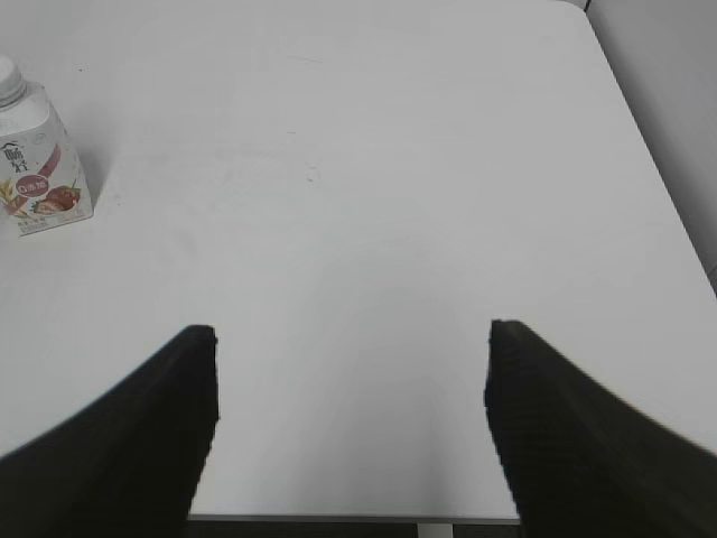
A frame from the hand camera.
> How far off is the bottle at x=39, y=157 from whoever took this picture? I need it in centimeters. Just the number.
41.2
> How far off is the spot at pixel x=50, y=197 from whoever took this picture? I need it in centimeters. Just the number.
43.5
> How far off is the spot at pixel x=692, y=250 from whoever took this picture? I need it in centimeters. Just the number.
46.0
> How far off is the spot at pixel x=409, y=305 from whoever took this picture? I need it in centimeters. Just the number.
41.6
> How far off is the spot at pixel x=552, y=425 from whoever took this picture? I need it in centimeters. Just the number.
8.9
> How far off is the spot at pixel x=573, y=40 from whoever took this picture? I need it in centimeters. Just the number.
66.5
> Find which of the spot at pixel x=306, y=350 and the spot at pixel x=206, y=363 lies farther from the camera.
spot at pixel x=306, y=350
